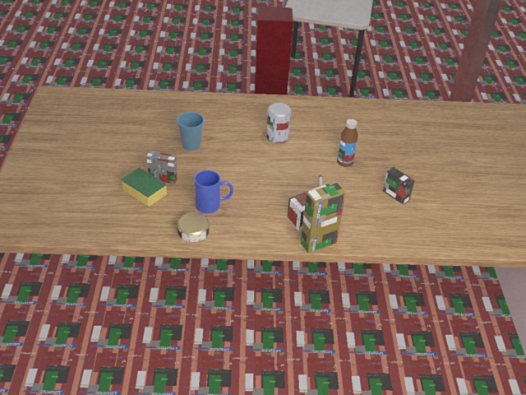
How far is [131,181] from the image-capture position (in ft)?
6.07

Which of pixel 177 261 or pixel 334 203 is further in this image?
pixel 177 261

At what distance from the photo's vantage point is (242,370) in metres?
2.31

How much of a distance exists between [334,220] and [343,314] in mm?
914

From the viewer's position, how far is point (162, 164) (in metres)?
1.87

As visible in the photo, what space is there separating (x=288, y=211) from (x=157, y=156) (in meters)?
0.40

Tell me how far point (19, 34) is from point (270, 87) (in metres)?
1.72

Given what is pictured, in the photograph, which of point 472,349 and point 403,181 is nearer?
point 403,181

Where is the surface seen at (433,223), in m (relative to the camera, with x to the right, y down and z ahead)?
(0.478, 0.072, 1.841)

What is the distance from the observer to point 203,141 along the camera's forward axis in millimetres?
2067

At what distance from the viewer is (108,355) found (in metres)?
2.33

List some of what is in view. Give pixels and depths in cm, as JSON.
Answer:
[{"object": "bottle", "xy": [348, 144], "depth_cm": 195.1}]

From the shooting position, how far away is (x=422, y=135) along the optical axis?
2.15 metres

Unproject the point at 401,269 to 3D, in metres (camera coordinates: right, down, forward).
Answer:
(0.569, 0.296, 2.703)

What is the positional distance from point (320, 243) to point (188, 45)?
8.342ft

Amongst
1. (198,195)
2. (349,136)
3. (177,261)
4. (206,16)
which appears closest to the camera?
(198,195)

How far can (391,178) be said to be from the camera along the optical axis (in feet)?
6.17

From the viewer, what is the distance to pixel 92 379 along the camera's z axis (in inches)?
88.84
